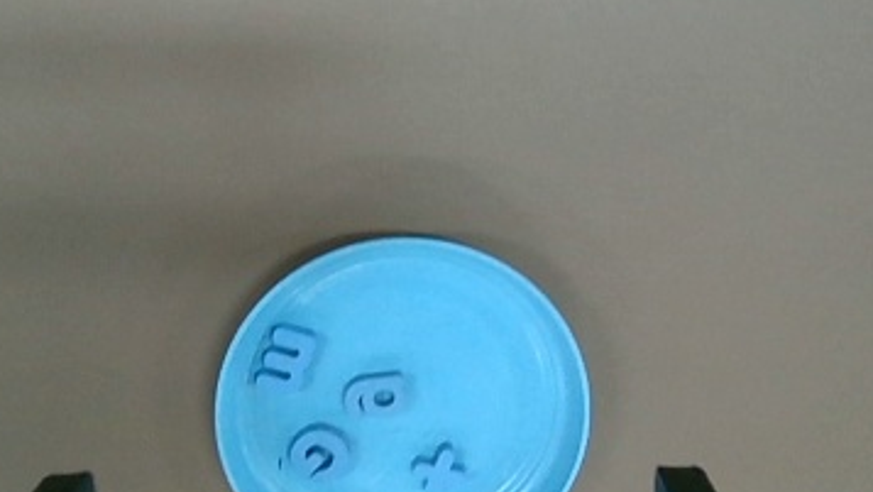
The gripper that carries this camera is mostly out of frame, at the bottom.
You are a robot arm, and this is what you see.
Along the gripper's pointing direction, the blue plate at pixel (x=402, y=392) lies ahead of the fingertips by 0.336 m.
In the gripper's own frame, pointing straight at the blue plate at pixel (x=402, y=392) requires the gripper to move down.
